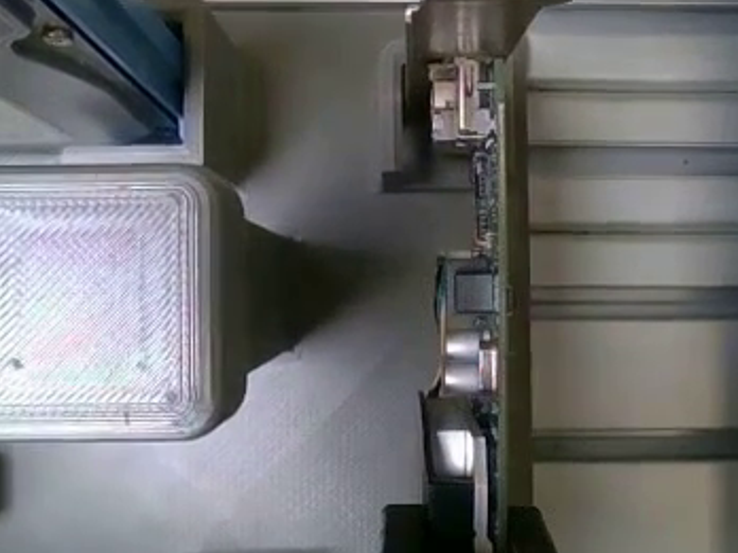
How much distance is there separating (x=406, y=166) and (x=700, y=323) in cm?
9.2

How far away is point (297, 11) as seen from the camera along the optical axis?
0.745 ft

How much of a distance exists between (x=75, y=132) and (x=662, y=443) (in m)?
0.17

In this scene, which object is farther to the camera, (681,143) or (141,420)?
(681,143)

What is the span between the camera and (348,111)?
0.23 m

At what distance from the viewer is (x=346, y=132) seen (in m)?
0.23

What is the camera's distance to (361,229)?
0.23 meters

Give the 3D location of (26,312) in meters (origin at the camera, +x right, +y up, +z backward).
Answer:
(-0.035, -0.004, -0.087)

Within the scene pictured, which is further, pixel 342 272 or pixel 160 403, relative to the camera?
pixel 342 272

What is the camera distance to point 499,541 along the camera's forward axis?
0.15 m

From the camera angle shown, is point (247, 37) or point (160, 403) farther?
point (247, 37)

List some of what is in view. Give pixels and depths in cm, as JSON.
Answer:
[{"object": "green gpu card", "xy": [486, 291], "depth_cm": 15.7}]

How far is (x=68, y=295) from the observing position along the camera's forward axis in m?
0.09

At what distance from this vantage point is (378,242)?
0.22m

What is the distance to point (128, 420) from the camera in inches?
3.42

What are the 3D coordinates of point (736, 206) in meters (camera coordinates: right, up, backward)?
(0.102, 0.019, -0.227)

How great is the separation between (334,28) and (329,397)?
9.9 cm
